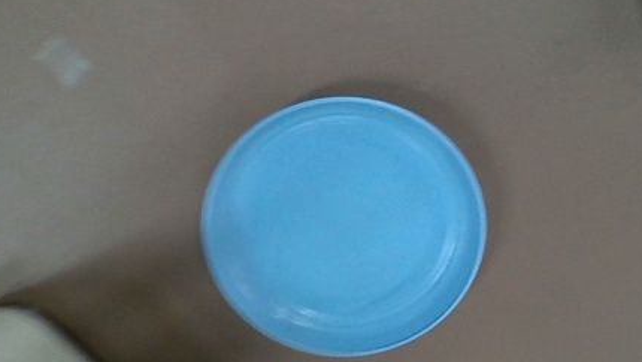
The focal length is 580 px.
From the image, the width of the blue plate @ (347, 220) is estimated at 0.201 m.
